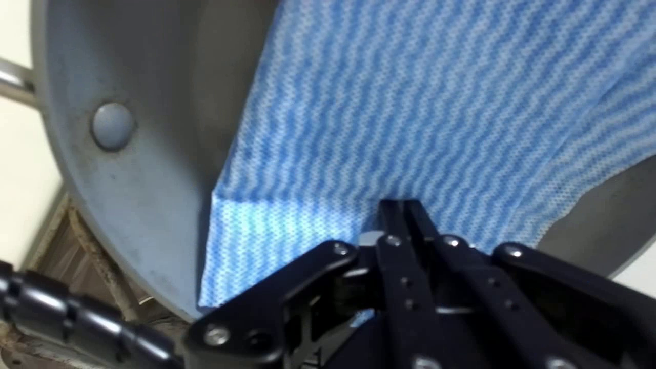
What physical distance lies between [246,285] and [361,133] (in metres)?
0.078

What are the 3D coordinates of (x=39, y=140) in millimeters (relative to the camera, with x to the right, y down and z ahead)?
(-141, -22, 183)

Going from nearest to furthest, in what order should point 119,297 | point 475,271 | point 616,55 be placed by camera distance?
point 475,271
point 616,55
point 119,297

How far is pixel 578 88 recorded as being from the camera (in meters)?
0.131

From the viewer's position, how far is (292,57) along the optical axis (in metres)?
0.123

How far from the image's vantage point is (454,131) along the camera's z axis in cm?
14.1

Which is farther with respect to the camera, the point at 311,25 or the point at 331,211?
the point at 331,211

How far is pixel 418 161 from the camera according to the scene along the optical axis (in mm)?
147

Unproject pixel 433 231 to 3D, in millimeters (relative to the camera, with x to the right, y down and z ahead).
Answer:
(38, 17, 138)

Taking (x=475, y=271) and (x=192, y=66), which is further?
(x=192, y=66)

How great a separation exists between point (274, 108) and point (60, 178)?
13.8cm

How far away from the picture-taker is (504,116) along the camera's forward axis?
0.138 meters

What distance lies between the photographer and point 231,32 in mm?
141

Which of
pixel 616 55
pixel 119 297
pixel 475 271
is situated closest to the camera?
pixel 475 271

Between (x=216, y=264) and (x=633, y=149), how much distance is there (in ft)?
0.541

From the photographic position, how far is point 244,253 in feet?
0.495

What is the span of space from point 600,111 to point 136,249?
0.171 metres

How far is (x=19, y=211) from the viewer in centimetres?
20.0

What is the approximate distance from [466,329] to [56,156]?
0.396ft

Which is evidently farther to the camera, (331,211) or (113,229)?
(331,211)

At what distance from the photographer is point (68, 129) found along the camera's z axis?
0.109 metres

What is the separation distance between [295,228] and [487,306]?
8.3cm

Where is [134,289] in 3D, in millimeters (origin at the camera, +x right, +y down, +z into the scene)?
(-107, 57, 206)
